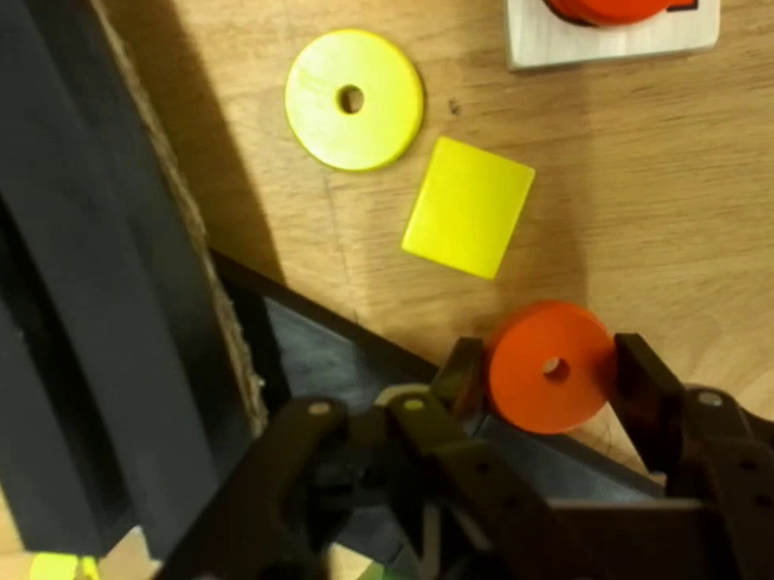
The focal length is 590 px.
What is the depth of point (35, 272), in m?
0.138
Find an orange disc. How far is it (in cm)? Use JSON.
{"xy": [520, 379], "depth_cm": 15.6}
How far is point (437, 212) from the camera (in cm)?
15.6
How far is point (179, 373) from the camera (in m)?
0.132
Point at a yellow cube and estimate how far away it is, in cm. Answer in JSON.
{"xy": [468, 208], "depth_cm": 15.6}
